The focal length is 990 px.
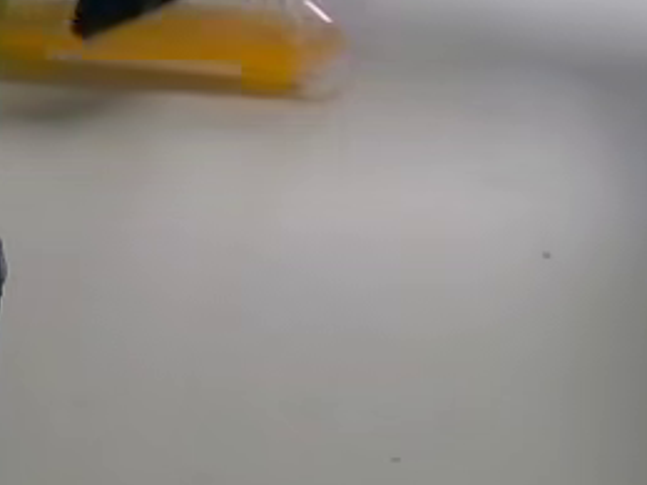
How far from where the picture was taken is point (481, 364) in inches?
8.22

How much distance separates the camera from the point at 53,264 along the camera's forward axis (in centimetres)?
22.1

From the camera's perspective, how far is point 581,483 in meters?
0.186

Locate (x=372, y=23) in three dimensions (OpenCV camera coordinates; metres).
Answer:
(0.016, -0.076, 0.337)

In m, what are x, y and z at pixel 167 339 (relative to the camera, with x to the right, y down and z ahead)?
(-0.033, 0.020, 0.205)

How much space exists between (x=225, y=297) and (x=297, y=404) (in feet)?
0.114

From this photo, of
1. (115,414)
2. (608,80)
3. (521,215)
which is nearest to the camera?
(115,414)

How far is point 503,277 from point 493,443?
2.08 inches

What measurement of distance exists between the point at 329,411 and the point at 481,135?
0.391 feet

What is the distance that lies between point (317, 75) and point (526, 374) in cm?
12.9

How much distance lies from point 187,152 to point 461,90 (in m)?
0.093

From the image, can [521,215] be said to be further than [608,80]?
No

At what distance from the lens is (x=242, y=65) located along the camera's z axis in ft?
0.952

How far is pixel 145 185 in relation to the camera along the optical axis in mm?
249

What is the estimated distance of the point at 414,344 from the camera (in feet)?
0.695

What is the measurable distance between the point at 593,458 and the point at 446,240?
7.0 centimetres

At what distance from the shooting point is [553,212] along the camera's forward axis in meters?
0.258

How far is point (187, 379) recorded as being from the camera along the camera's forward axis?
0.645 ft

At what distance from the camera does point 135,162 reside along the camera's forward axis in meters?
0.256

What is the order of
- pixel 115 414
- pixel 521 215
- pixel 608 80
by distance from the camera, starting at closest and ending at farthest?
pixel 115 414 < pixel 521 215 < pixel 608 80

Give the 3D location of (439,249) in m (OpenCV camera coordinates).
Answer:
(0.027, 0.002, 0.239)

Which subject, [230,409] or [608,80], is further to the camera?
[608,80]
